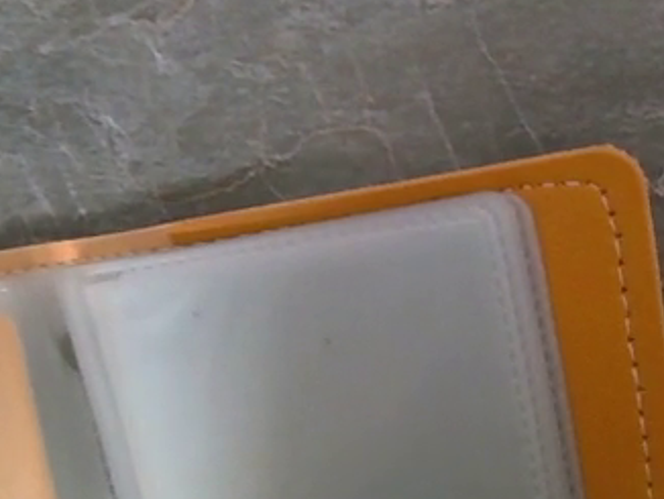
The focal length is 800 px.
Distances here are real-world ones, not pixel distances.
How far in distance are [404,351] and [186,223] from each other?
0.034m

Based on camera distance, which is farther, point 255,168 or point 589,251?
point 255,168

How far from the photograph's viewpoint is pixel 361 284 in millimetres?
96

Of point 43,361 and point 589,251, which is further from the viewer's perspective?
point 43,361

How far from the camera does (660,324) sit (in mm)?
86

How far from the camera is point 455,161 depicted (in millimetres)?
100

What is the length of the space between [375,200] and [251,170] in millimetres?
21

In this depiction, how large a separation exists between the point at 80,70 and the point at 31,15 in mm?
10

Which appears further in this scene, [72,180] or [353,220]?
[72,180]

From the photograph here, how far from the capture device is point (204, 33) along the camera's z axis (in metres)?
0.108

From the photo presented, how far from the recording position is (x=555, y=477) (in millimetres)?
92

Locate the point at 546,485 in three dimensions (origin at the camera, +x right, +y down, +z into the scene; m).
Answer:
(0.026, 0.029, 0.092)

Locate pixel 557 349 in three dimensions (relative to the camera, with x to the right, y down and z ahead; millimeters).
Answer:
(26, 12, 90)

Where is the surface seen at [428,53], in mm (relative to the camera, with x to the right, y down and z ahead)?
(12, -24, 99)

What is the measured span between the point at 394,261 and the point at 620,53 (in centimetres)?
3.6

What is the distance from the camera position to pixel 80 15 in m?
0.114

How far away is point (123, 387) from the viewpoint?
0.110 metres

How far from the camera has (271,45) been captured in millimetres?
106

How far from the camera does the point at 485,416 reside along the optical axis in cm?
9.3

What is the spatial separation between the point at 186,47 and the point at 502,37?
1.64 inches
